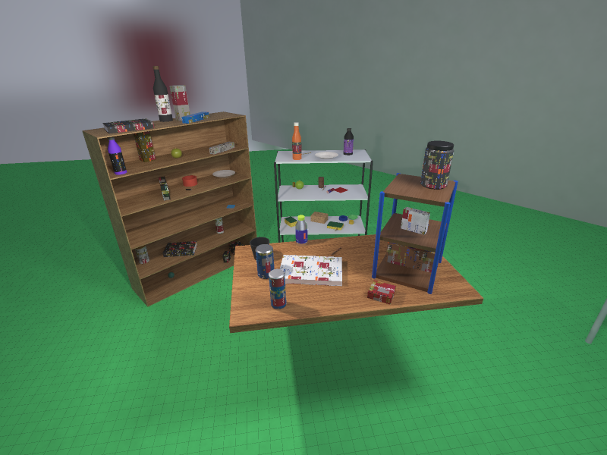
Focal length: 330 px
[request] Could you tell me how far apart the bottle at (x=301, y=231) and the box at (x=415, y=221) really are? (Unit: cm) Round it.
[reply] 49
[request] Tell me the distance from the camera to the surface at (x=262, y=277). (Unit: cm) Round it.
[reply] 126
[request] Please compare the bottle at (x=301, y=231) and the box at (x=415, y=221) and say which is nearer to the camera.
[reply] box
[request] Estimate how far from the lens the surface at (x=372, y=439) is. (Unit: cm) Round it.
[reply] 135
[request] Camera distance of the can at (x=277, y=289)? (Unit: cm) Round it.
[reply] 107
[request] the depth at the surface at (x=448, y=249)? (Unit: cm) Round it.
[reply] 266
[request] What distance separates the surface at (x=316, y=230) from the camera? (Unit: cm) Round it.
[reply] 241
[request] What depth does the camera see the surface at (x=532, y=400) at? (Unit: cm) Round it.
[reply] 150
